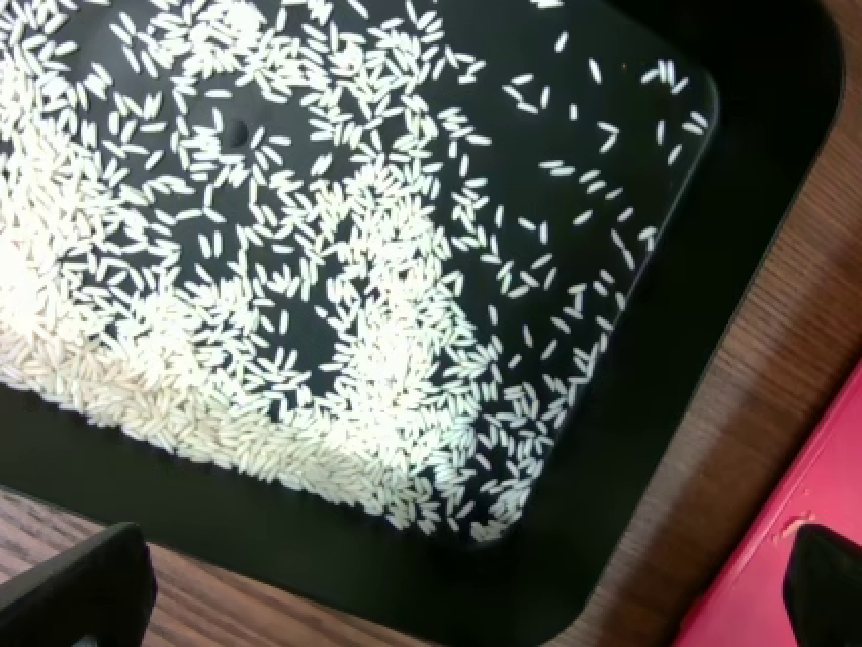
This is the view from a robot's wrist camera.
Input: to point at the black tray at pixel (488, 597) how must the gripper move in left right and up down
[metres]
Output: 0.005 right, 0.080 down
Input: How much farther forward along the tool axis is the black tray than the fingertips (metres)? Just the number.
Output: 0.063
